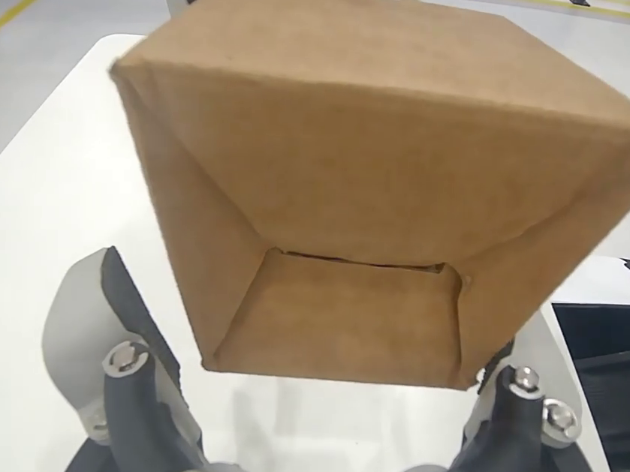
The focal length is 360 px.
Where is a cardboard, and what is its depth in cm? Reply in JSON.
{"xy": [375, 183], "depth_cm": 5.9}
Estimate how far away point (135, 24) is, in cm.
189.9
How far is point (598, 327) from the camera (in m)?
0.653
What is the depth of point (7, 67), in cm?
160.2
